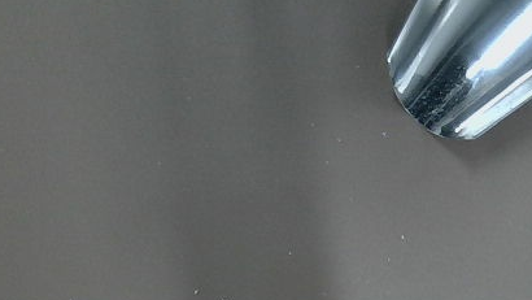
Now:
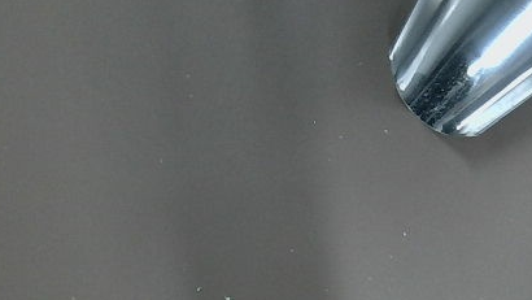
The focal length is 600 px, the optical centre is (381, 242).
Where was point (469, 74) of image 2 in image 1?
[467, 77]
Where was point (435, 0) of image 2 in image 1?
[434, 2]
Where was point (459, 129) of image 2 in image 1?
[458, 131]
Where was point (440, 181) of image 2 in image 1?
[438, 183]
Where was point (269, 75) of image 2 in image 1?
[267, 77]
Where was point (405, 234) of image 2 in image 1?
[403, 237]
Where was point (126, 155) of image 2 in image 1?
[123, 157]
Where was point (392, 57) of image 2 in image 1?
[390, 60]
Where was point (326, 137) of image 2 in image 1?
[324, 139]
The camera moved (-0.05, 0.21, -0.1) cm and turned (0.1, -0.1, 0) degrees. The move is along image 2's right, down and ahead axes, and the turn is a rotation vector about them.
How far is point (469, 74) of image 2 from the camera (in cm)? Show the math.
Match in image 1: (467, 77)
Lens distortion: small
With the camera's turn undone = (467, 77) rotated by (-0.1, 0.1, 0) degrees = (468, 78)
Shift in y = 78 - 74 = 4 px, too small to triangulate
Depth: about 33.8 cm
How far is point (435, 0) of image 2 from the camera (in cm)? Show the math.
Match in image 1: (434, 2)
Lens distortion: small
With the camera's turn undone = (434, 2) rotated by (-0.1, 0.1, 0) degrees = (435, 3)
Shift in y = 3 - 0 = 3 px, too small to triangulate
Depth: about 33.0 cm
